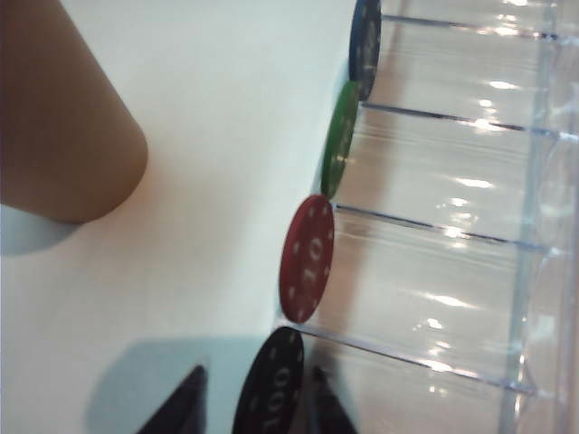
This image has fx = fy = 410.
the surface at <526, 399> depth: 12.1 centimeters.
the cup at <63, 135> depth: 11.8 centimeters.
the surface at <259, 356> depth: 9.8 centimeters.
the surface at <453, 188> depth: 14.6 centimeters.
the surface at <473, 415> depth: 12.1 centimeters.
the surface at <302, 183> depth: 15.4 centimeters.
